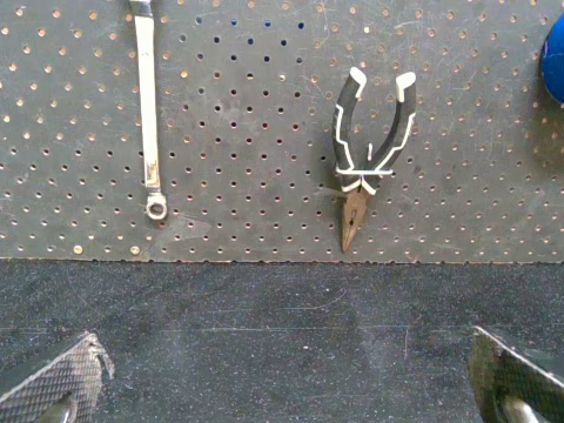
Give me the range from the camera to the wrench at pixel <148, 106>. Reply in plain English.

Seen from the camera, the wrench at pixel <148, 106> lies at a depth of 11.5 in.

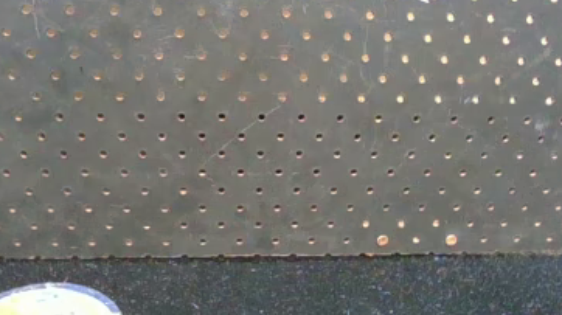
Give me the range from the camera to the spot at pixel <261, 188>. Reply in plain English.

Seen from the camera, the spot at pixel <261, 188> lies at a depth of 13.6 in.

